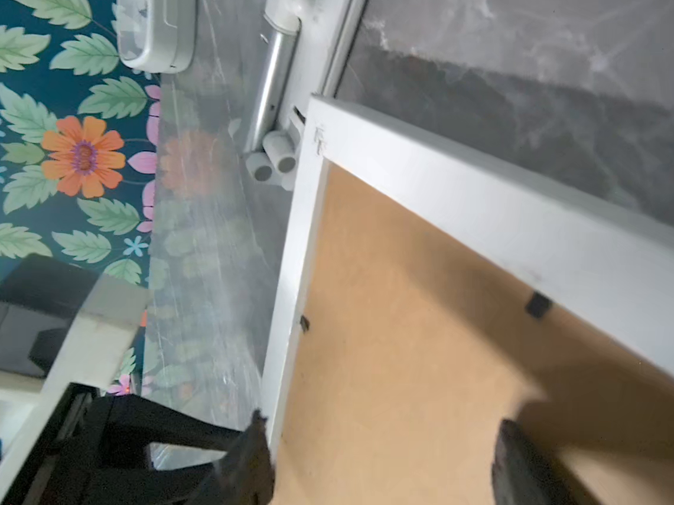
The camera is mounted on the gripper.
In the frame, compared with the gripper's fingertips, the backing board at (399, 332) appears higher.
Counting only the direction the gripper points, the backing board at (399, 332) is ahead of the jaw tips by 3.7 centimeters.
